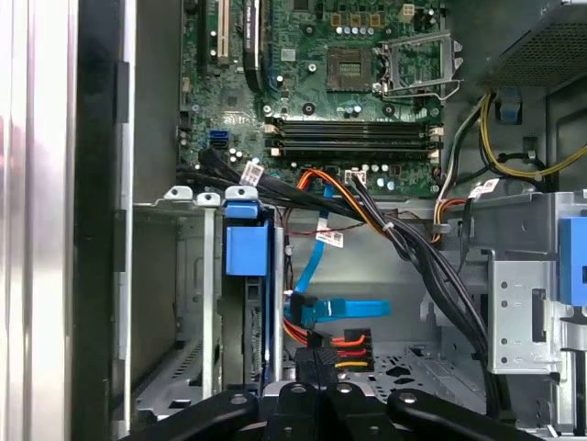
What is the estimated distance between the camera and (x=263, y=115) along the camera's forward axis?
341mm

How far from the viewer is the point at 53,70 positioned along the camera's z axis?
359mm

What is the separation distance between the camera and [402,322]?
356 millimetres

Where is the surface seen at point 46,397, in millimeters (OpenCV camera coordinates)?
(-242, 171, 356)

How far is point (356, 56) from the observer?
0.342 meters

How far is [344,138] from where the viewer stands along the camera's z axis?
0.328 meters

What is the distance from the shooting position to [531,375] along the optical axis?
0.213 m

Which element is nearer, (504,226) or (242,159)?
(504,226)

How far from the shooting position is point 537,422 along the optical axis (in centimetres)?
20.8

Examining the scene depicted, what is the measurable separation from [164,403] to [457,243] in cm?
24.3

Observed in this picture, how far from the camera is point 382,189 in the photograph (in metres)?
0.341

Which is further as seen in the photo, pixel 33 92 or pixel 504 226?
pixel 33 92

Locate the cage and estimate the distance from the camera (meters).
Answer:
(174, 303), 0.341 meters

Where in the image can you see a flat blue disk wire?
[344, 310]

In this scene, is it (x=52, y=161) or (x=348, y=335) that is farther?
(x=52, y=161)

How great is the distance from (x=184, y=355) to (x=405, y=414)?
225 millimetres

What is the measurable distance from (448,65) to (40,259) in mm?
427

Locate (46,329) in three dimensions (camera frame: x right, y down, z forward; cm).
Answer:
(-24.3, 10.4, 35.7)

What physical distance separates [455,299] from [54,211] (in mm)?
369
